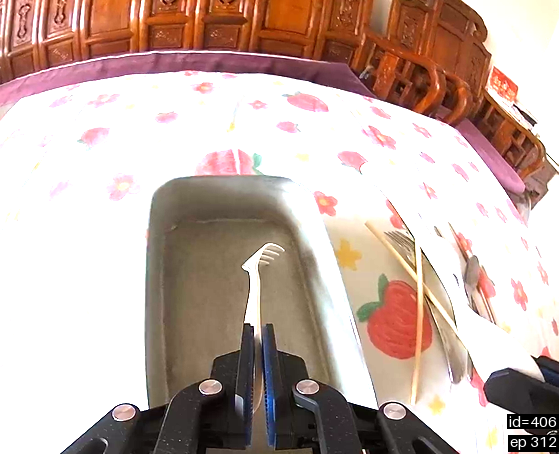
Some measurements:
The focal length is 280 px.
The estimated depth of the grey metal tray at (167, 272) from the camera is 8.0 inches.
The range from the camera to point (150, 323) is 5.5 inches.
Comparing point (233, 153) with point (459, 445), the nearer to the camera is point (459, 445).
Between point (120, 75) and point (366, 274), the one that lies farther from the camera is point (120, 75).
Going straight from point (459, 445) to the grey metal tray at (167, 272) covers 12.3 inches.
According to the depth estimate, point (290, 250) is 9.6 inches from the camera.
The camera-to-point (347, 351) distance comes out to 6.4 inches.
